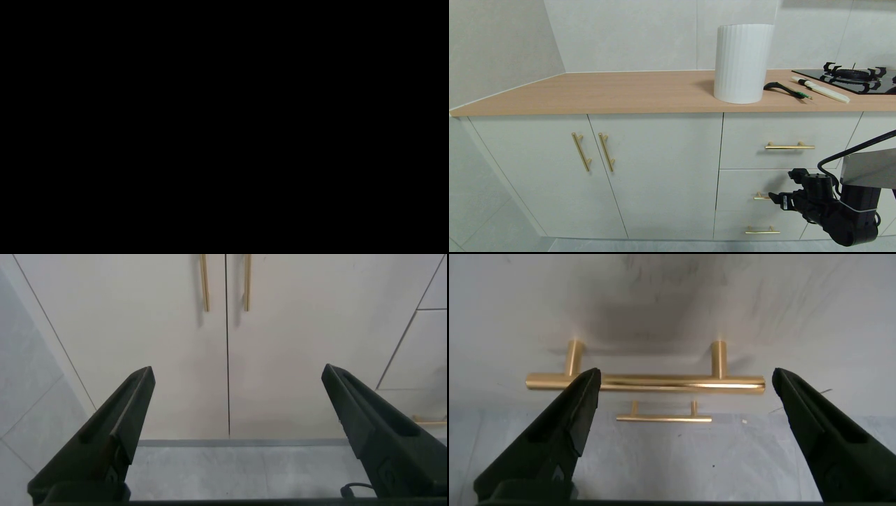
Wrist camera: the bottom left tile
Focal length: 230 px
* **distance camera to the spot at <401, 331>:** 19.6 inches
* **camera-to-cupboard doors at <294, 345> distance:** 20.7 inches
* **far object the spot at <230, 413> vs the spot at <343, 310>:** the spot at <230, 413>
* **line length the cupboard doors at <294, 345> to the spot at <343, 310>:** 4.8 inches
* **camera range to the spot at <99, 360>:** 21.9 inches
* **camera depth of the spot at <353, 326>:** 19.5 inches
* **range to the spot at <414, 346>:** 20.6 inches
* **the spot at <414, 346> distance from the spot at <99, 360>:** 29.4 inches
